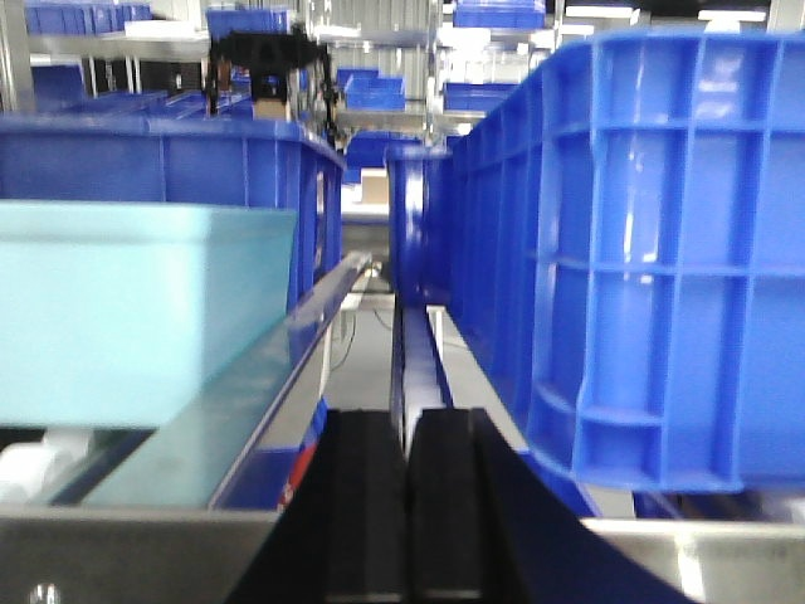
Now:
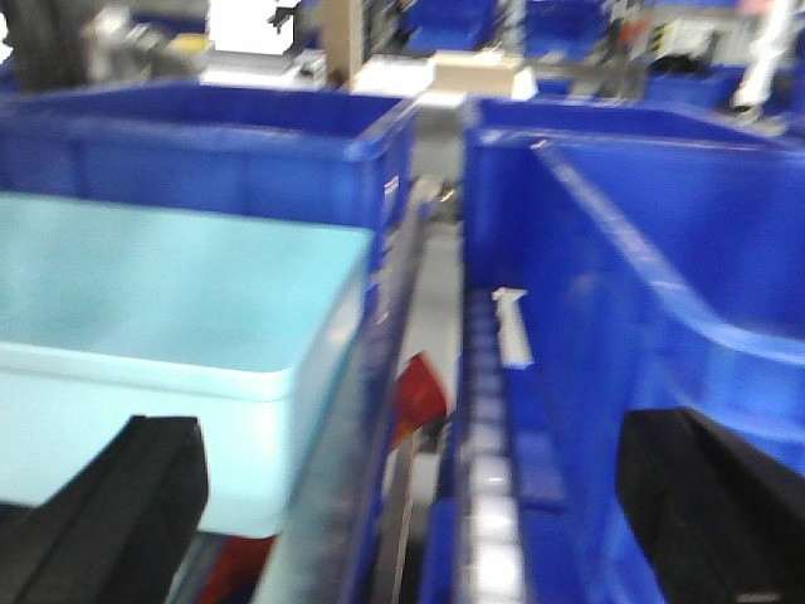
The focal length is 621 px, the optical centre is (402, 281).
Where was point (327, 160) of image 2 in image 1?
[253, 140]
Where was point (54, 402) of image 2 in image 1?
out of view
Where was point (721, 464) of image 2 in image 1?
on the gripper
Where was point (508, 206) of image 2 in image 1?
[434, 215]
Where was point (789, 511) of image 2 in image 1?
on the gripper
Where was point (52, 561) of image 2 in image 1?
on the gripper
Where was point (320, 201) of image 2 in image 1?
[246, 188]
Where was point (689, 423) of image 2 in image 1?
on the gripper
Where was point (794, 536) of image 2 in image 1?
on the gripper
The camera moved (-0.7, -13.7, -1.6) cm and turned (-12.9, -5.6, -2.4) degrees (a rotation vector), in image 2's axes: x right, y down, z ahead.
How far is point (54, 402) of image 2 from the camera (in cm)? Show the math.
In image 1: out of view, so can't triangulate
Depth by eye ~ 29.8 cm
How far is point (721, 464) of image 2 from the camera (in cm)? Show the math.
In image 1: it moves with the camera, so can't triangulate
Depth by eye ~ 9.7 cm
